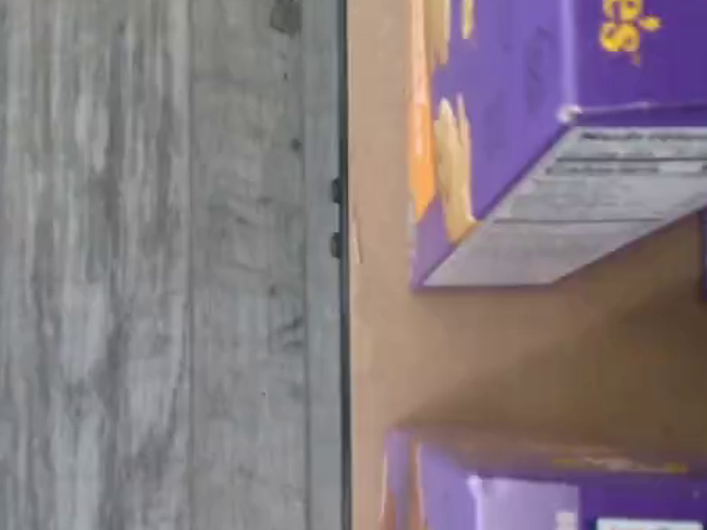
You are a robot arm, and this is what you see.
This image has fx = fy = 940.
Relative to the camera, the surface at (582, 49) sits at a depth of 0.126 metres.
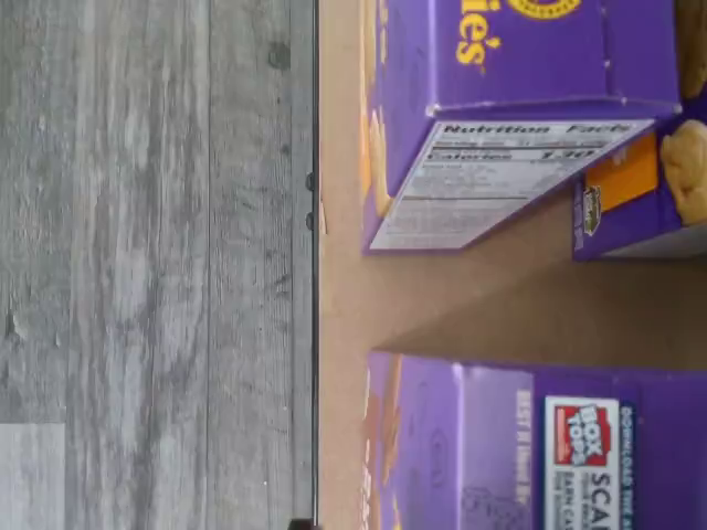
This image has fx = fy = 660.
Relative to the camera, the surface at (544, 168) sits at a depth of 0.158 metres.
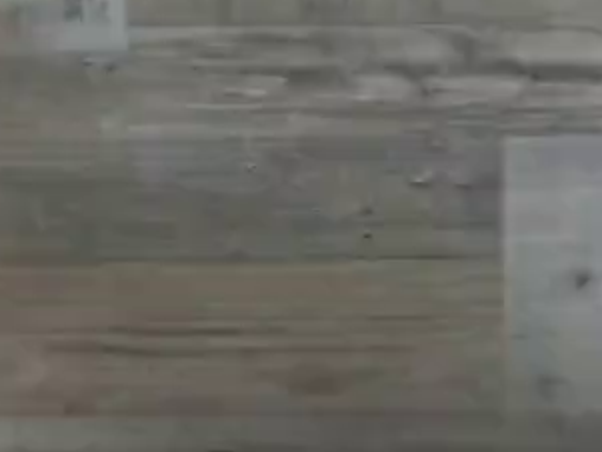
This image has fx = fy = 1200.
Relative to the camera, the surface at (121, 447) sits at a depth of 0.793 metres.
